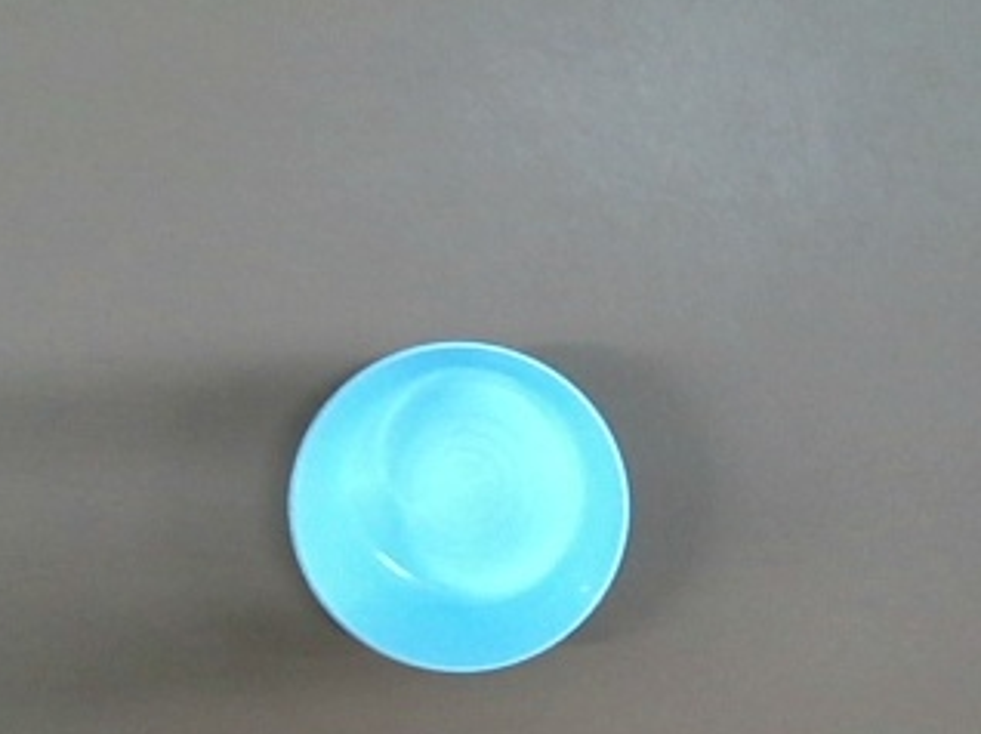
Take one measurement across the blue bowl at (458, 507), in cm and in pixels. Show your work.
Real size ≈ 12.4 cm
Edges: (288, 507), (630, 507)
Size in pixels = 630 - 288 = 342 px
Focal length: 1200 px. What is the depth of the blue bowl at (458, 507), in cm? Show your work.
Depth = focal length · real size / size in pixels = 1200 · 12.4 / 342 = 43.5 cm
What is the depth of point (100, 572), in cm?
47.6
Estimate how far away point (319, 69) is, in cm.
43.1
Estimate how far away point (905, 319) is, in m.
0.449
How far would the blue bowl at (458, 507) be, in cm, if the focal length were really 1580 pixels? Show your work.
Depth = focal length · real size / size in pixels = 1580 · 12.4 / 342 = 57.3 cm
